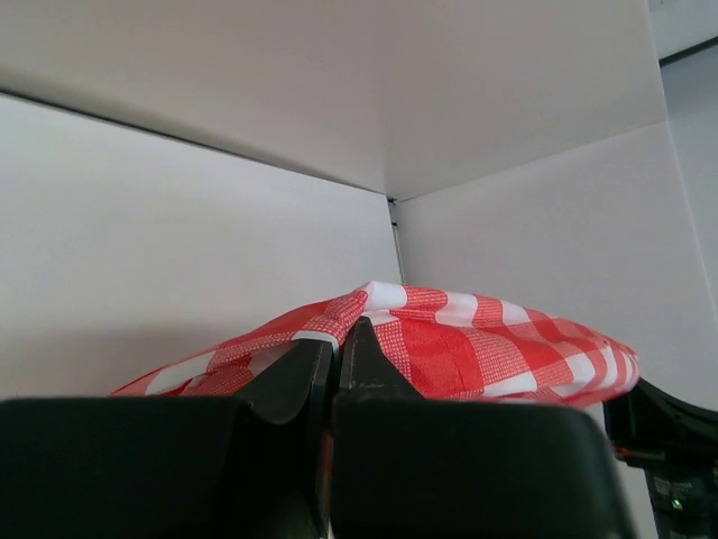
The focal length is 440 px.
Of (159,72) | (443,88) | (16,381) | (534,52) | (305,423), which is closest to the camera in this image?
(305,423)

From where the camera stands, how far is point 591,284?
83.6 centimetres

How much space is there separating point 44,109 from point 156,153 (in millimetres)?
130

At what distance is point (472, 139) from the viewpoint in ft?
2.47

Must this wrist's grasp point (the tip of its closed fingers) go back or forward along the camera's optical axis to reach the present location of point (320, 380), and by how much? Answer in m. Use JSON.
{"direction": "back", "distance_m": 0.059}

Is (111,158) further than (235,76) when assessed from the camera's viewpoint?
Yes

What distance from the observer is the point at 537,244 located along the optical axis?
0.90 metres

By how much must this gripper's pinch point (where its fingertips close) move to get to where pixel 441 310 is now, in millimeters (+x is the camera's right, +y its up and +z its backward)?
(43, 0, -47)

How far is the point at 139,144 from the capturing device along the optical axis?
57.3 cm

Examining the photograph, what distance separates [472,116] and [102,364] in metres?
0.60

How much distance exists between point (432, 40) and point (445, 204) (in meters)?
0.58

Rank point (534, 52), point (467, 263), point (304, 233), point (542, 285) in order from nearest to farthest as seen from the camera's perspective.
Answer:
1. point (534, 52)
2. point (304, 233)
3. point (542, 285)
4. point (467, 263)

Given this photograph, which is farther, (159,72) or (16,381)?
(159,72)

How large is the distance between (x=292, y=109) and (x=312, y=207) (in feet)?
0.82

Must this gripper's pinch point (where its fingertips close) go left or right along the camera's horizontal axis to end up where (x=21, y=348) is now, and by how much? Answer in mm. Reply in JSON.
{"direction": "left", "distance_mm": 326}

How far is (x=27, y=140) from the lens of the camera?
1.551ft

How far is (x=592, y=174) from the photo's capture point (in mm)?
835

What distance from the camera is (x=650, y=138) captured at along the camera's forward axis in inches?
30.52

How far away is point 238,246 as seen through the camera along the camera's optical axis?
66.1 cm

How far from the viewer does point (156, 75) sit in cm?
48.0

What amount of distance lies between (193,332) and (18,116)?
30.8cm

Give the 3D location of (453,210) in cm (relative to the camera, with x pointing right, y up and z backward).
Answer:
(21.7, 14.4, -101.1)

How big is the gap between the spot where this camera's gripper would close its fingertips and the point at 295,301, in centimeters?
59.4

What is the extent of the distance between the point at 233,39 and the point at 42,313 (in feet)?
1.11

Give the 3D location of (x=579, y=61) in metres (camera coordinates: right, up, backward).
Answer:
(0.274, 0.264, -0.543)

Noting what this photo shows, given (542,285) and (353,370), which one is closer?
(353,370)

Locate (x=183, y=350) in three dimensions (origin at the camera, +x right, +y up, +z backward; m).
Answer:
(-0.223, -0.098, -0.559)
